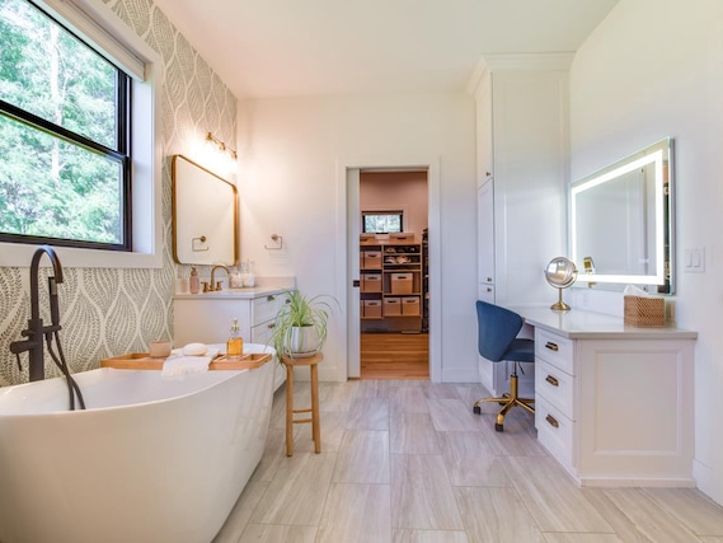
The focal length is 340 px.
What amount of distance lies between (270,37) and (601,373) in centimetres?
293

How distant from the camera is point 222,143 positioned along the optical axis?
288 cm

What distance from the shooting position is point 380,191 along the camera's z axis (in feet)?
19.3

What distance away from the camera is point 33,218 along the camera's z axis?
4.83 feet

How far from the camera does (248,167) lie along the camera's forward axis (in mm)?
3275

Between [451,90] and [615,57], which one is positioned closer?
[615,57]

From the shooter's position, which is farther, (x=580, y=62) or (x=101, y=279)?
(x=580, y=62)

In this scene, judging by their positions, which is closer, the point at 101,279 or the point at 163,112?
the point at 101,279

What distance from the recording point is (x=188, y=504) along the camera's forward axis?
1106 millimetres

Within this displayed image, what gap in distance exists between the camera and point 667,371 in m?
1.60

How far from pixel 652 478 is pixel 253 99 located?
3.97 m

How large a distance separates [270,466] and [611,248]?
243cm

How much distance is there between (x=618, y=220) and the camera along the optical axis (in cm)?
213

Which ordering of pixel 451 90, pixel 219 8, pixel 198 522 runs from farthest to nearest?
pixel 451 90 → pixel 219 8 → pixel 198 522

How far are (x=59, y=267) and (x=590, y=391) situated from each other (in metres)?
2.34

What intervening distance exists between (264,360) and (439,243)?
2.10 meters

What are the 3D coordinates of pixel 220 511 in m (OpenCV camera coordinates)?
(-0.53, 0.91, 1.27)

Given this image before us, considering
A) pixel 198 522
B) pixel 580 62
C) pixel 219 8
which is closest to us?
pixel 198 522

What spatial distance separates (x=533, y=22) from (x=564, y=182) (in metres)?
1.14

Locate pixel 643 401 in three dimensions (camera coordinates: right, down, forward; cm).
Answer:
(134, 61, 160)

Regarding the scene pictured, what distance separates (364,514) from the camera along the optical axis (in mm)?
1407

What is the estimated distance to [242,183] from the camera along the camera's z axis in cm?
328

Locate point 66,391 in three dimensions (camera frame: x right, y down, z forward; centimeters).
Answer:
(-119, 48, 135)
